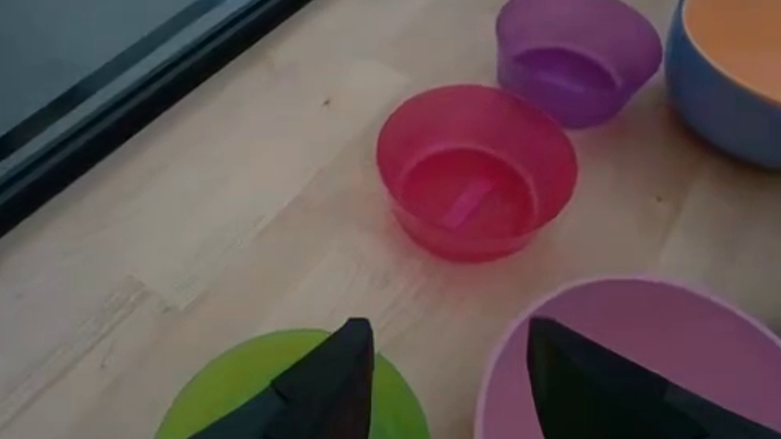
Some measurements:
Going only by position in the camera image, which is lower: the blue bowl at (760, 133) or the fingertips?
the fingertips
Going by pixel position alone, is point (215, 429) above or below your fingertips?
below
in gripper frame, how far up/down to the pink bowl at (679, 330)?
0.064 m down
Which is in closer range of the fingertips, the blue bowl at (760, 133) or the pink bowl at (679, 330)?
closer: the pink bowl
